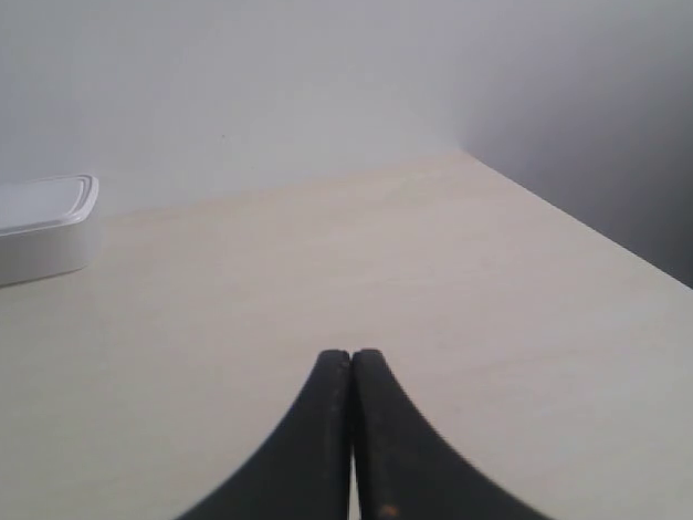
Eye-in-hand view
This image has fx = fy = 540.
i need the depth for the surface at column 311, row 304 -> approximately 475 millimeters
what is distance between the surface at column 277, row 186 and the surface at column 171, row 203 -> approximately 135 millimeters
So how far away from us is the surface at column 343, row 271 in this picture? -> approximately 517 millimeters
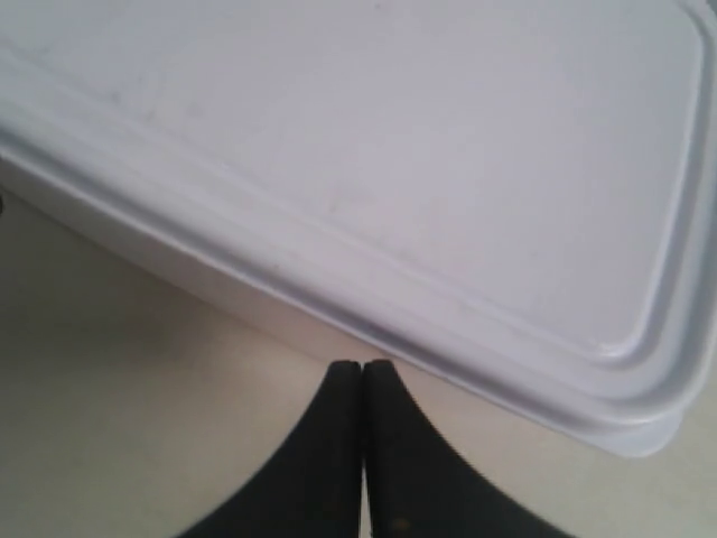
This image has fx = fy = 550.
i need the depth for the surface at column 35, row 308 -> approximately 144 millimeters
what is distance between the surface at column 558, row 460 and the surface at column 348, row 456 -> approximately 108 millimeters
So how far away from us is the surface at column 348, row 456 in this picture? -> approximately 80 millimeters
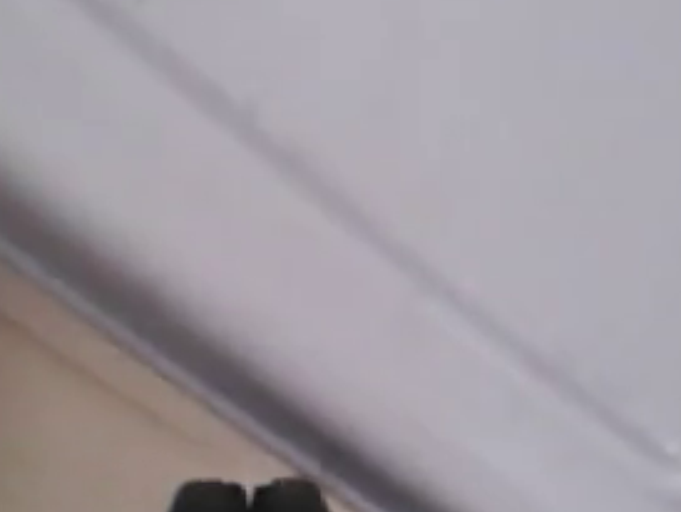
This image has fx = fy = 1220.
i need the depth for the surface at column 301, row 510 -> approximately 109 millimeters
what is distance between the surface at column 11, row 470 and the surface at column 612, row 60 -> approximately 99 millimeters
So how far away from us is the surface at column 36, row 500 in this picture? -> approximately 139 millimeters
